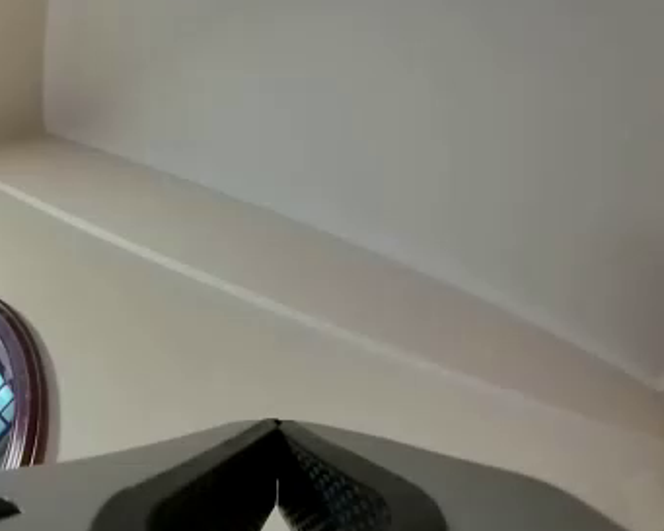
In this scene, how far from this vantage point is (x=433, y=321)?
3.722ft

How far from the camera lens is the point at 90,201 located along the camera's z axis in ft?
2.852

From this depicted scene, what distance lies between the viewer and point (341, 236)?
4.311 ft

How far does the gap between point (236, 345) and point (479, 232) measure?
1079 mm

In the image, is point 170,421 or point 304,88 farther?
point 304,88

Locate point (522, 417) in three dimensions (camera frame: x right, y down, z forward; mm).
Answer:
(705, 533, 928)

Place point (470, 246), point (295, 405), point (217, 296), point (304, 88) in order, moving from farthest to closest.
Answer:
point (470, 246) > point (304, 88) > point (217, 296) > point (295, 405)

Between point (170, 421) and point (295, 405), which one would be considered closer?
point (170, 421)

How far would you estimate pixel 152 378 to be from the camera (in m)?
0.540

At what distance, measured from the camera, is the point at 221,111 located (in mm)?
1088

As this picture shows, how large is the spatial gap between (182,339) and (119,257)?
0.356 metres

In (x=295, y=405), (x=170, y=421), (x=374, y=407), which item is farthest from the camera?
(x=374, y=407)

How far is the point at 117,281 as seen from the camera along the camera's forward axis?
26.76 inches

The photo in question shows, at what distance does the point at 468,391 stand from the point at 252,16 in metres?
1.551

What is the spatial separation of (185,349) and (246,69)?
1.048 metres

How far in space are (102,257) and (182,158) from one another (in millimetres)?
685

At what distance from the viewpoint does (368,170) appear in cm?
115.7

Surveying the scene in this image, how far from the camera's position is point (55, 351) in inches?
18.21

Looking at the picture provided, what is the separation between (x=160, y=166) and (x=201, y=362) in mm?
1071

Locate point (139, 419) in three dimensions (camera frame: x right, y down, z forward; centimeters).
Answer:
(-37.4, 31.1, 46.3)

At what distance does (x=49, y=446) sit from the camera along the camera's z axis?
1.088ft

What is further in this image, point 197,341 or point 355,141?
point 355,141

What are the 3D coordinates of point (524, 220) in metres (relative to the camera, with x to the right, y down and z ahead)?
(0.822, -0.189, 1.170)
